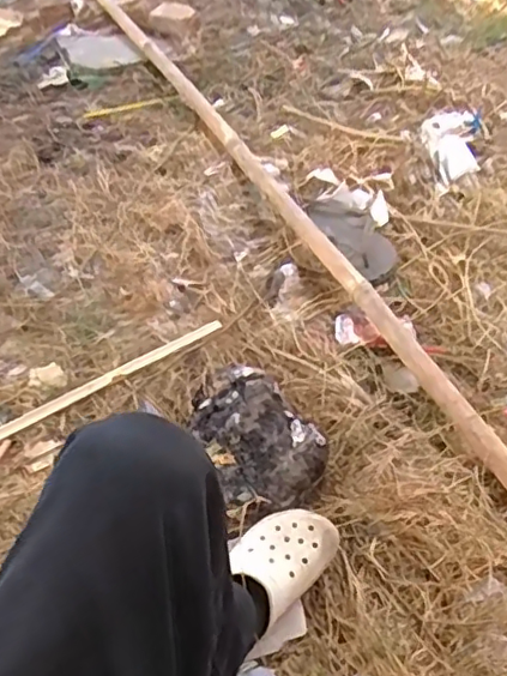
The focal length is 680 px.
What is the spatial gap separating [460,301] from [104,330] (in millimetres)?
611

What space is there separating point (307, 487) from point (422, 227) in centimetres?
63.9

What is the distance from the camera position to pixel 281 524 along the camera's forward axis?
833mm

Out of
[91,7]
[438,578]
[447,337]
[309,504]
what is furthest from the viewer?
[91,7]

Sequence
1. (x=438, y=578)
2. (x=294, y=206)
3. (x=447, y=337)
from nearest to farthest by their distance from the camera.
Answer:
(x=438, y=578), (x=447, y=337), (x=294, y=206)

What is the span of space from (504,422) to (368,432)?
21.8 cm

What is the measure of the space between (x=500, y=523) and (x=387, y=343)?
348 mm

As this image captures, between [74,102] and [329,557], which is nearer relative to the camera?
[329,557]

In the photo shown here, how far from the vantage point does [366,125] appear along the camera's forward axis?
1561mm

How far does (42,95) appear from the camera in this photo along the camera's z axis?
175.2cm

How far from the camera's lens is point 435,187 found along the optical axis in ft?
4.493

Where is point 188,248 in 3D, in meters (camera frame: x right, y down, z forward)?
(-0.118, -0.163, 1.311)

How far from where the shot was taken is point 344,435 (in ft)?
3.140

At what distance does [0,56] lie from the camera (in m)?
1.920

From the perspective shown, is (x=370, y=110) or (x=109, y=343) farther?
(x=370, y=110)

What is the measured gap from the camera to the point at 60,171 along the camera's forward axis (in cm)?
145.5

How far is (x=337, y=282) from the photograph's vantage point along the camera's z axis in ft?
3.985

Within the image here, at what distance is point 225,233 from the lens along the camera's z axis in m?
1.343

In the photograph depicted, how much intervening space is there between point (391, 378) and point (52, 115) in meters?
1.058

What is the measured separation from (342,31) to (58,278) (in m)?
1.205

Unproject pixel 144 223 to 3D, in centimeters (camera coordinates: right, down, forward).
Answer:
(-20.4, -21.2, 134.5)

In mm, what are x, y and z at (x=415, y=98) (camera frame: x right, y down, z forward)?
(379, -549, 1626)

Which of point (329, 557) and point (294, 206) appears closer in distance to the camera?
point (329, 557)
